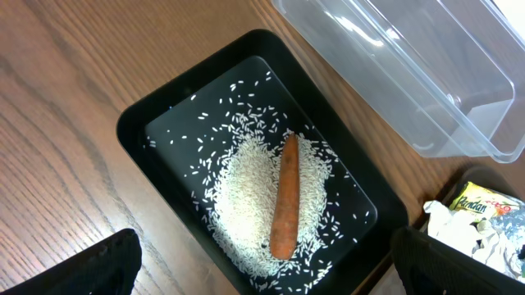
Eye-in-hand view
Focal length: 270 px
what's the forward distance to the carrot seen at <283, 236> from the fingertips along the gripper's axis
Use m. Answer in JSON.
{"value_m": 0.126}
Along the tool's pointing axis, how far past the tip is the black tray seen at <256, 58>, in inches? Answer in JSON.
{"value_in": 9.8}
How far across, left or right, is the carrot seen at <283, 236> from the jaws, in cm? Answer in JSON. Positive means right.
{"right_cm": 1.9}
